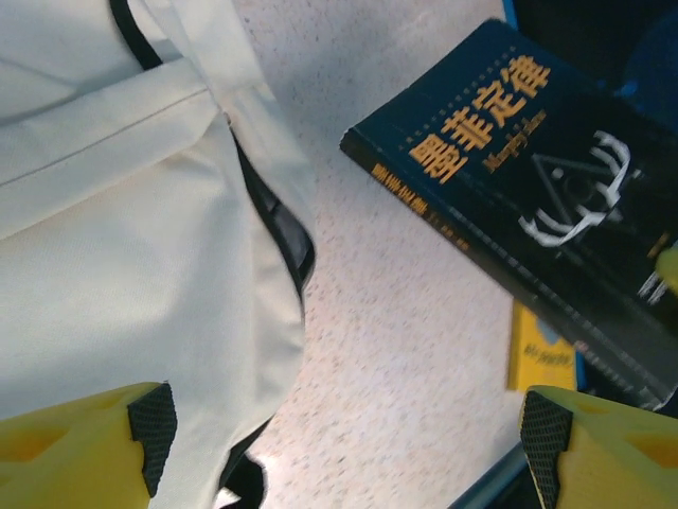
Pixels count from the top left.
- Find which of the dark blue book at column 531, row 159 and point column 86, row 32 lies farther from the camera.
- The dark blue book at column 531, row 159 is further.
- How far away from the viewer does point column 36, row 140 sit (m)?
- It's 0.162 meters away.
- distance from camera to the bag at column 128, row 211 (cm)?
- Approximately 19.2 centimeters.
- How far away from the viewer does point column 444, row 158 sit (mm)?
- Depth: 230 millimeters.
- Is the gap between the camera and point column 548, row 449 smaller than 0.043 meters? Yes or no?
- no
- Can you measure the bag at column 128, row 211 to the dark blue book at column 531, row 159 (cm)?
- It's about 21.6 centimeters.
